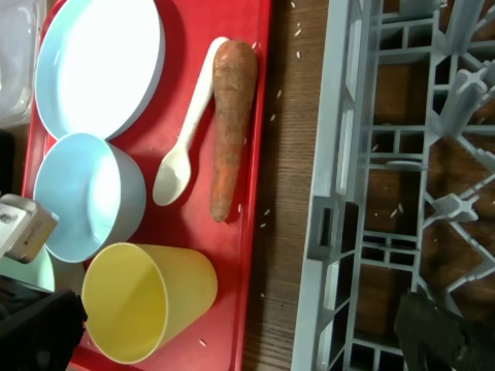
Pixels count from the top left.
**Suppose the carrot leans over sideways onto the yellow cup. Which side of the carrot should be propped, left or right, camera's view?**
left

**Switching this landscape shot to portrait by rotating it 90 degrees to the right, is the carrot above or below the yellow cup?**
below

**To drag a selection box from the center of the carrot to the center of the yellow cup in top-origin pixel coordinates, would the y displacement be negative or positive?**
positive

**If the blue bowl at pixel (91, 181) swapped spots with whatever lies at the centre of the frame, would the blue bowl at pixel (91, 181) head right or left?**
right

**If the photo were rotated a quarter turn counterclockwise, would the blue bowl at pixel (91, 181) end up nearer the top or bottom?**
bottom

